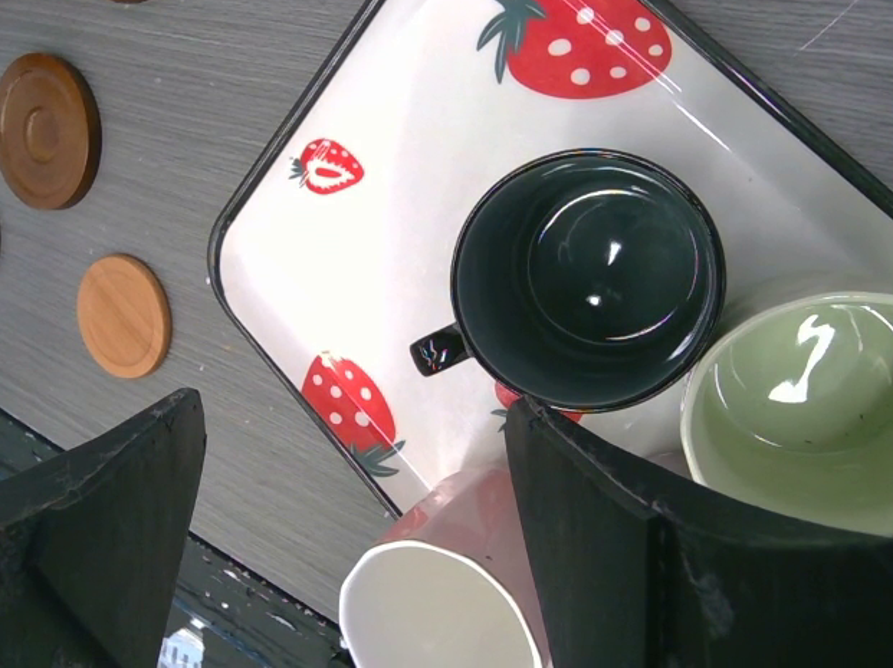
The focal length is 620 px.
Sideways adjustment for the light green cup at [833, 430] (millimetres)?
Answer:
193 to the right
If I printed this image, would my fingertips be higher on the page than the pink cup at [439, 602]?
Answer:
yes
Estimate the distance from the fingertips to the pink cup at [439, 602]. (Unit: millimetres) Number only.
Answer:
139
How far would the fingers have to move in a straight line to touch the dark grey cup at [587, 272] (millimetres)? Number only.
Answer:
179
